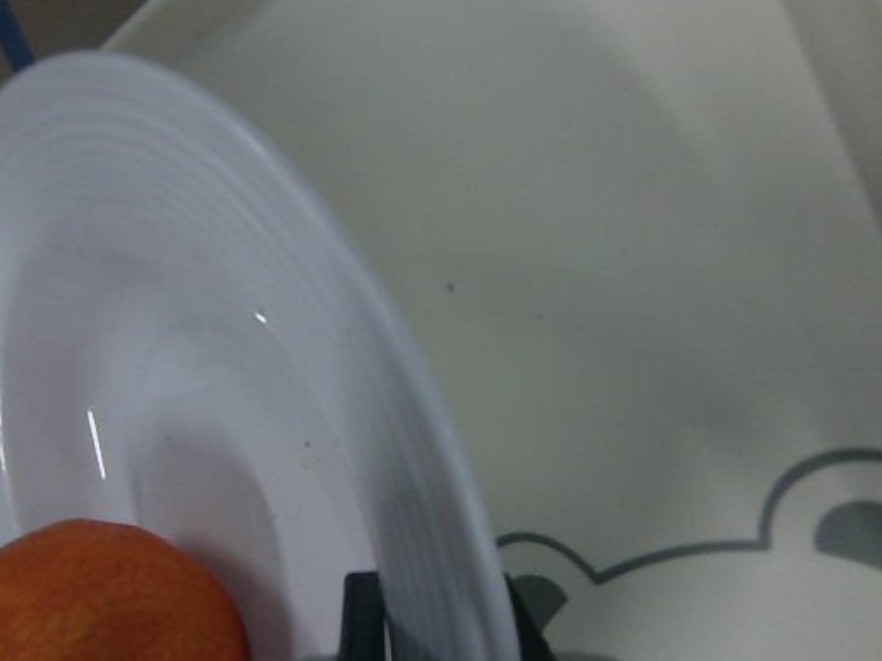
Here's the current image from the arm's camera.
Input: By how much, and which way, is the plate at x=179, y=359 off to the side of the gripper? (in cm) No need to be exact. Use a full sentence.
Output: The left/right gap between the gripper fingers and the plate at x=179, y=359 measures 6 cm to the left.
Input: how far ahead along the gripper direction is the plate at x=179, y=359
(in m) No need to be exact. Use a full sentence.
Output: The axial distance from the jaws to the plate at x=179, y=359 is 0.04 m.
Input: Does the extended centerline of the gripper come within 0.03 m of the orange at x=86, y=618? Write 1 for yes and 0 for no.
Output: 0
